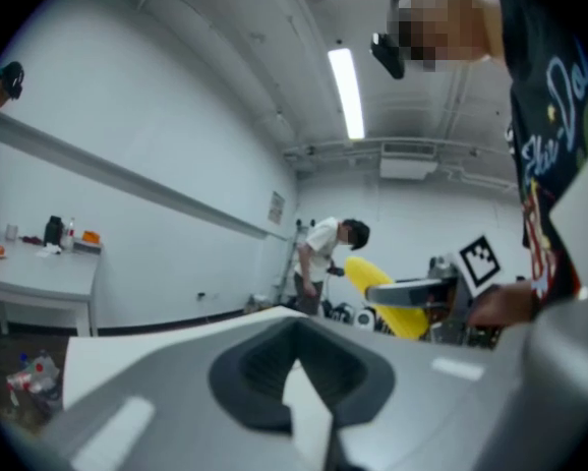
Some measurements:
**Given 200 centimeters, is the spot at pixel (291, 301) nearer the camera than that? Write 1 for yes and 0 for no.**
0

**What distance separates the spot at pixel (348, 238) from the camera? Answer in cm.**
Approx. 120.3 centimeters.

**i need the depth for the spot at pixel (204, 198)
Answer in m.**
Approx. 1.633 meters.

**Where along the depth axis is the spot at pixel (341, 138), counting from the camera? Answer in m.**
Approx. 2.548 meters.

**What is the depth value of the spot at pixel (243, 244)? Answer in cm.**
Approx. 236.8 centimeters.

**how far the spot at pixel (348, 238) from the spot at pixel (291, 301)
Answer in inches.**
Approx. 89.3 inches.

